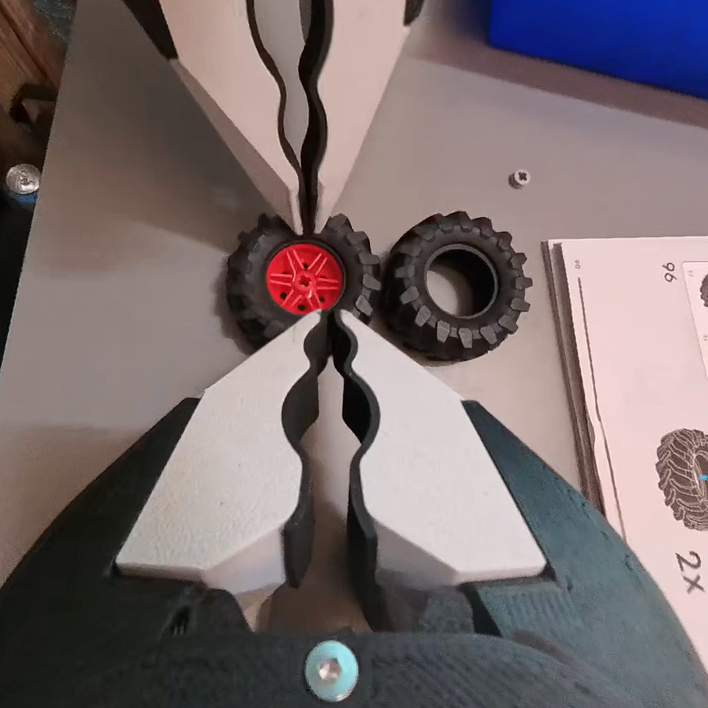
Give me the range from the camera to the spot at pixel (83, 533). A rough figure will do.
0.07 m
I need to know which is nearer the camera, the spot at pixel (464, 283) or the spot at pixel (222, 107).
The spot at pixel (222, 107)
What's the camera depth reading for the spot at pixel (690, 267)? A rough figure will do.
0.21 m
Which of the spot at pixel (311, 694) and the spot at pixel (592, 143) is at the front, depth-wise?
The spot at pixel (311, 694)
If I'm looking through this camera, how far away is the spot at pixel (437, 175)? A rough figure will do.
0.20 m
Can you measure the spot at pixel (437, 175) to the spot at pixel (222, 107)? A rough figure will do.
0.11 m
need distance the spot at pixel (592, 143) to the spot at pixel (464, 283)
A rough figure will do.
0.10 m
